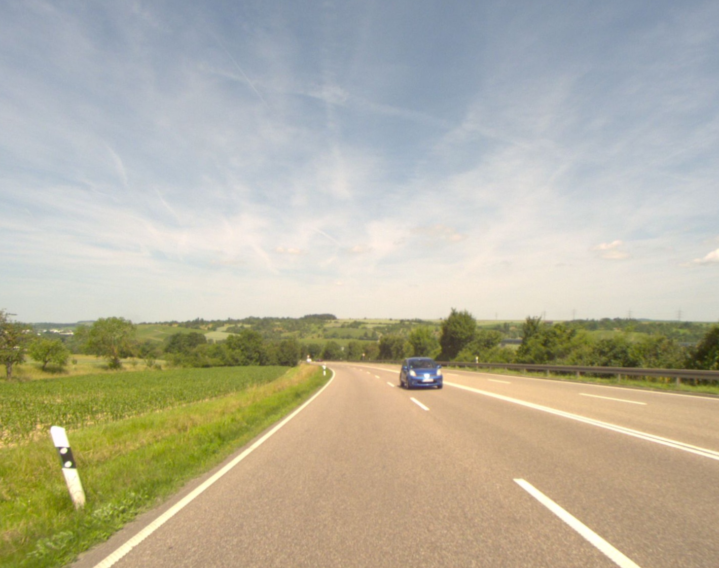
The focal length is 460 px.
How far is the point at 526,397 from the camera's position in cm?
1695

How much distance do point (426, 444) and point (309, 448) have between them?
2.26 meters

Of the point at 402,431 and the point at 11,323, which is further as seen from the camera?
the point at 11,323

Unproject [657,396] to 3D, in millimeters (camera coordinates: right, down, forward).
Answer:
(11264, 4208, 16817)

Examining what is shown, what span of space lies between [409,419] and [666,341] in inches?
725

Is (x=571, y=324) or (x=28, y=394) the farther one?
(x=571, y=324)

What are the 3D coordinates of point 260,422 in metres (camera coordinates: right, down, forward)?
(-2.49, 3.49, 11.29)

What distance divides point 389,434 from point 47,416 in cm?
1239

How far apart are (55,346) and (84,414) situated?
2736 inches

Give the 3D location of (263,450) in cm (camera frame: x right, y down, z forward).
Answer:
(-181, 314, 837)

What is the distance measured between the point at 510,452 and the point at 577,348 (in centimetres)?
2788

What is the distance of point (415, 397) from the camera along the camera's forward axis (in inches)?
718

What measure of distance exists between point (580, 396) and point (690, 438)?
891 centimetres

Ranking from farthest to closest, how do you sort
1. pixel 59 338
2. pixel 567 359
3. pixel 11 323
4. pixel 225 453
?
pixel 59 338
pixel 11 323
pixel 567 359
pixel 225 453

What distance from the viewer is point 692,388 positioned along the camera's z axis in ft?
62.9

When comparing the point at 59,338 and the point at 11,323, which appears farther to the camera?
the point at 59,338

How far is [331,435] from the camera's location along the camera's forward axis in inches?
385

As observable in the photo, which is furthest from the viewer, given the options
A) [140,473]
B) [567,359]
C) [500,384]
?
[567,359]

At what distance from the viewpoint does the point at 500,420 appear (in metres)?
11.0

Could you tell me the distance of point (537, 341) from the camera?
39.0 metres

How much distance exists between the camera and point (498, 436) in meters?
8.98

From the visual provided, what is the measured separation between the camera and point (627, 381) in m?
23.4

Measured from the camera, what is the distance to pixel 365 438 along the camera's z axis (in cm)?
934
